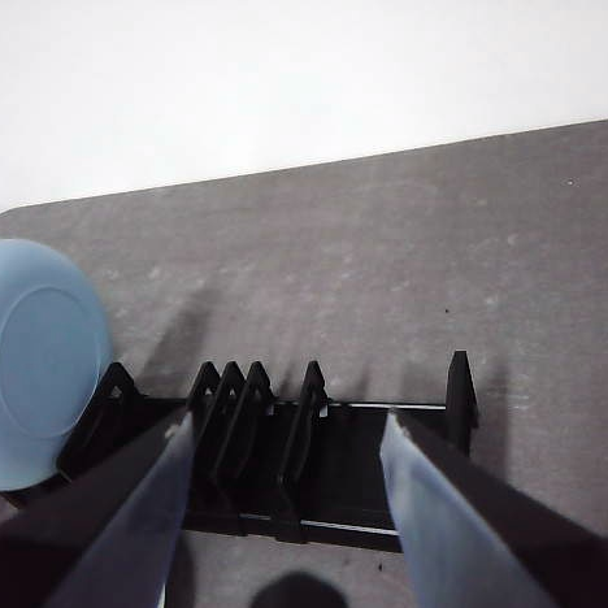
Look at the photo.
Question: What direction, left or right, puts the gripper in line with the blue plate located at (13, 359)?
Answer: The answer is left.

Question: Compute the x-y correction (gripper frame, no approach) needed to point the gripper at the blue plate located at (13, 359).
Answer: You'd move 192 mm to the left and 108 mm down.

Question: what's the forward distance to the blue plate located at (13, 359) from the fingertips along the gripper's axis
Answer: About 255 mm along the axis.

